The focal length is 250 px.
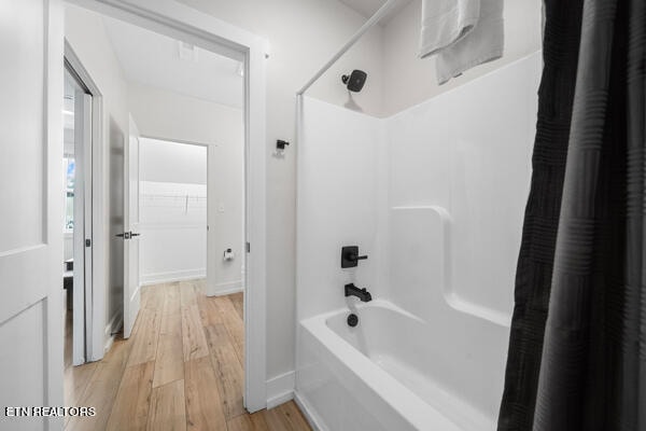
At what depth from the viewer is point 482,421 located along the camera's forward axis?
3.78 ft

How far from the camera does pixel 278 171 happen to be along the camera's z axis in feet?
4.70

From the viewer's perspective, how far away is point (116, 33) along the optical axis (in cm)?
203

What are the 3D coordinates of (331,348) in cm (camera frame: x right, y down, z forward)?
(4, 59, 112)

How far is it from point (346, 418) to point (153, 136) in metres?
3.21

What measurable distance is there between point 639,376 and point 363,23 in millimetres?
2161

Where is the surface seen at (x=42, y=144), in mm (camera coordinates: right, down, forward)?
(-933, -235, 835)

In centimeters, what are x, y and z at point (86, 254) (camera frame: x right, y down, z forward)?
(-162, 27, 172)

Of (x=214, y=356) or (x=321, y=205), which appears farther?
(x=214, y=356)

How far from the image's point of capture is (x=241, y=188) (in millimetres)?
3447

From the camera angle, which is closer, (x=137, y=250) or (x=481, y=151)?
(x=481, y=151)

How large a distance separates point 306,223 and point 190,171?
3.41m

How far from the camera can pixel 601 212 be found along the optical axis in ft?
1.18

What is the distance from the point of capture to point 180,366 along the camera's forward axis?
1.71 m

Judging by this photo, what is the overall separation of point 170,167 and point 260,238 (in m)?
3.40

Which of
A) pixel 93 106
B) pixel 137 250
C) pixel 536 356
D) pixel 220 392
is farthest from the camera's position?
pixel 137 250

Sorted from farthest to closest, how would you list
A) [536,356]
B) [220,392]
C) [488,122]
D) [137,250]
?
1. [137,250]
2. [220,392]
3. [488,122]
4. [536,356]

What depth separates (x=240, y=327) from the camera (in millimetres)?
2320

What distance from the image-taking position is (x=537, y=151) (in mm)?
451

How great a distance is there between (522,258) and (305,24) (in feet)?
5.52

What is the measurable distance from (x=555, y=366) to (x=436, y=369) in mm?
1247

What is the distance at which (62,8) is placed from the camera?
0.92 meters

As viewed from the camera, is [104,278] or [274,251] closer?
[274,251]
